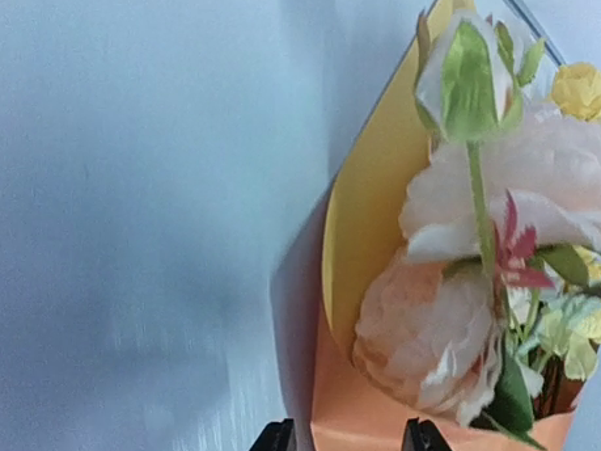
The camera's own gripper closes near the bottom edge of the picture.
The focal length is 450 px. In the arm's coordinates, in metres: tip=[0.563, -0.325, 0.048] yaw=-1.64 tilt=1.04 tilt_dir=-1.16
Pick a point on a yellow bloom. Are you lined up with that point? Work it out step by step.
Yellow bloom: at (583, 93)
Spot straight below the gripper: (257, 400)
Gap right in the picture ~ 0.197 m
Gap up in the picture ~ 0.115 m
Picture right, in the arm's axes = (cos(yaw), sin(yaw)) = (cos(-1.64), sin(-1.64)) = (-0.069, -0.998)
Picture up, in the arm's axes = (-sin(yaw), cos(yaw)) = (0.998, -0.069)
Move = gap right * picture right + gap up * picture up = 0.197 * (-0.069, -0.998) + 0.115 * (0.998, -0.069) = (0.101, -0.205) m
Target = tip + move = (0.563, -0.325) + (0.101, -0.205) = (0.664, -0.530) m
Length of the move = sqrt(0.101**2 + (-0.205)**2) = 0.229 m
Lined up (within 0.02 m)? 0.229 >= 0.02, so no
